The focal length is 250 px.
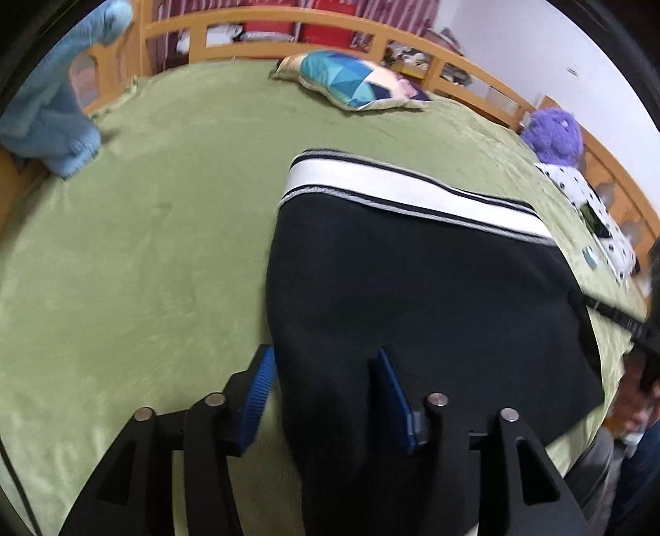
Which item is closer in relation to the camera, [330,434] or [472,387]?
[330,434]

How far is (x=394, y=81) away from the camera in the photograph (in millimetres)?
455

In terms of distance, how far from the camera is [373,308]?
143 millimetres

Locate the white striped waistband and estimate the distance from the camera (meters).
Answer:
(408, 194), 0.177 meters

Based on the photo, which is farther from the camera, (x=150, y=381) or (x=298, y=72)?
(x=298, y=72)

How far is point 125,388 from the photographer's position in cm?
12.6

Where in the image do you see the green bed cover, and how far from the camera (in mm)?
[144, 256], 185 mm

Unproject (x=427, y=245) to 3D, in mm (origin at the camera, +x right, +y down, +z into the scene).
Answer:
(72, -29, 167)

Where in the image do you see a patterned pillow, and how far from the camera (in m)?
(351, 81), 0.399 m

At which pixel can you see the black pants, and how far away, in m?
[413, 297], 0.151 m

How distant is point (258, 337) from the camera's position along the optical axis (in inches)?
6.64

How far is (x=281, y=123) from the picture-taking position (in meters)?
0.36

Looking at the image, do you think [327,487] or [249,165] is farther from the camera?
[249,165]

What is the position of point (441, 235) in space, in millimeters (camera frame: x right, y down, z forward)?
(85, -39, 172)

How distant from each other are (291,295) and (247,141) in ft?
0.95

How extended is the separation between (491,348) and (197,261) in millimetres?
233

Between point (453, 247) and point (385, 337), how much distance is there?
0.09 metres

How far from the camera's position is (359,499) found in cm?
8.3

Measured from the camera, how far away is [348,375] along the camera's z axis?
11.7cm

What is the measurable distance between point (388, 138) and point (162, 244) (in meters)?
0.40

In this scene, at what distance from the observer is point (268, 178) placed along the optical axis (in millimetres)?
266
